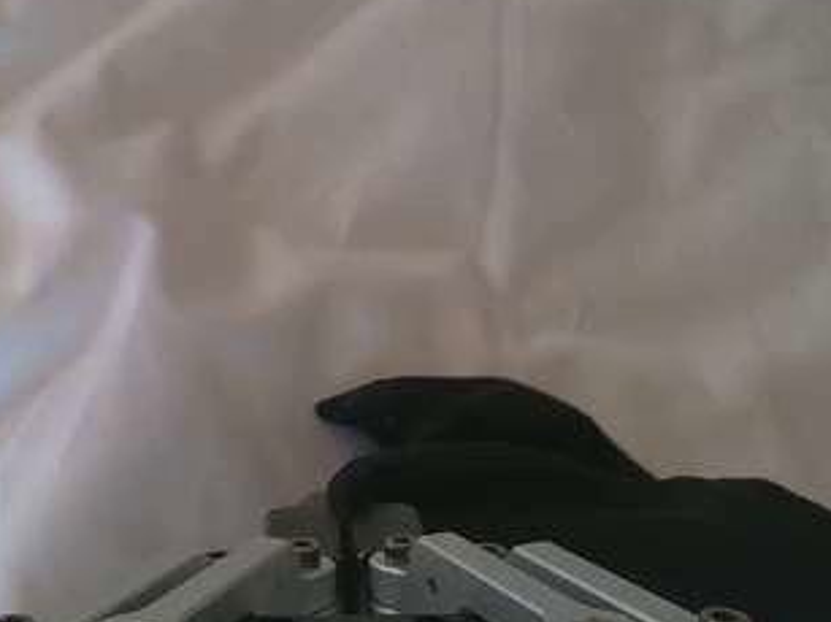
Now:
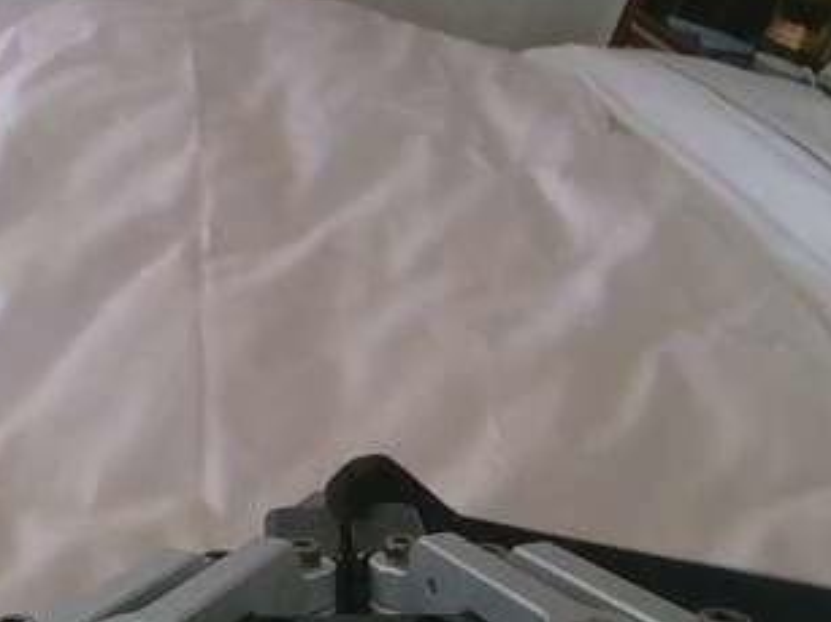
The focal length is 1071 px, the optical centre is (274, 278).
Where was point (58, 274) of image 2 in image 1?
out of view
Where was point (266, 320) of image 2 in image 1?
[579, 52]
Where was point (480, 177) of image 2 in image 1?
out of view
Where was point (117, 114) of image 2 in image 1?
out of view
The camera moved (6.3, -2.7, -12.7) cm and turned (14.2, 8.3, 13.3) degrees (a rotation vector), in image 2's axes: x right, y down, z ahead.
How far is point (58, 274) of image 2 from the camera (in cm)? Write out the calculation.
Same point in image 1: out of view, so can't triangulate
Estimated depth ≈ 66.2 cm
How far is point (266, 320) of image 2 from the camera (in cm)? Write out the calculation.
Same point in image 1: (579, 52)
Lens distortion: small
Corrected for the turn = (579, 52) rotated by (-14.2, -8.3, -13.3) degrees = (385, 278)
Disparity in x = 385 − 266 = 119 px
Pixels from centre = 385 − 274 = 111 px
Depth = (focal length × move right − pixels from centre × move ahead) ÷ disparity = (1071 × 6.3 − 111 × (-12.7)) ÷ 119 = (6747.3 − (-1409.7)) ÷ 119 = 8157 ÷ 119 = 68.5 cm
